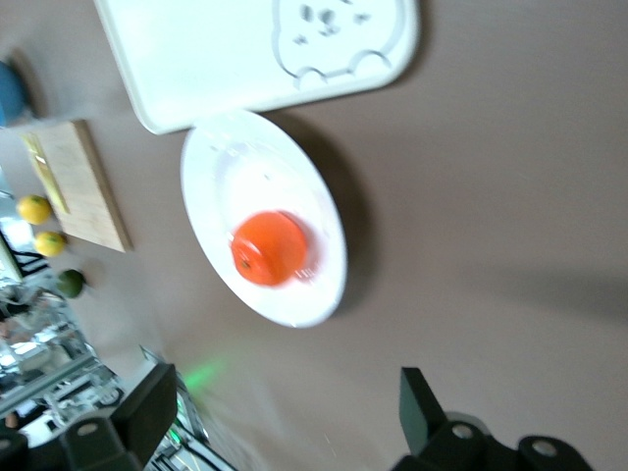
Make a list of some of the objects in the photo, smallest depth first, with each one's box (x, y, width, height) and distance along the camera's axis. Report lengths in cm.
1. orange tomato: [231, 212, 76, 75], 33.7 cm
2. white plate: [182, 111, 165, 217], 38.1 cm
3. white tray: [94, 0, 325, 133], 39.4 cm
4. wooden cutting board: [23, 122, 108, 130], 69.8 cm
5. yellow knife: [22, 133, 48, 81], 79.1 cm
6. yellow lemon: [17, 194, 35, 31], 91.1 cm
7. yellow lemon: [34, 232, 32, 25], 95.3 cm
8. green avocado: [57, 269, 28, 29], 99.4 cm

